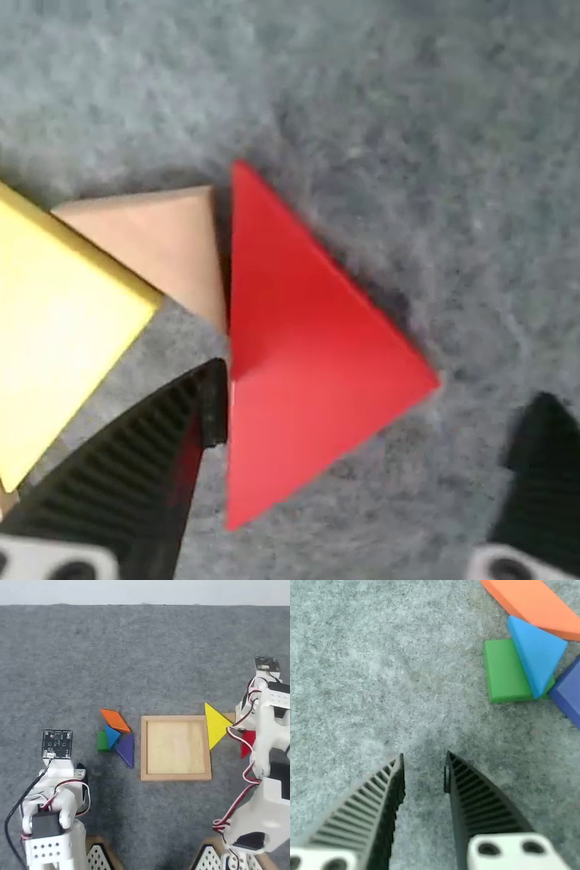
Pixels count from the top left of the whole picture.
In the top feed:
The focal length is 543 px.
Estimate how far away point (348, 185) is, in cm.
12.5
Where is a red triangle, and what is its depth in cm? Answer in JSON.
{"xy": [304, 362], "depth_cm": 13.1}
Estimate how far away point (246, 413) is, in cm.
13.7
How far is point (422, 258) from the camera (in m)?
0.130
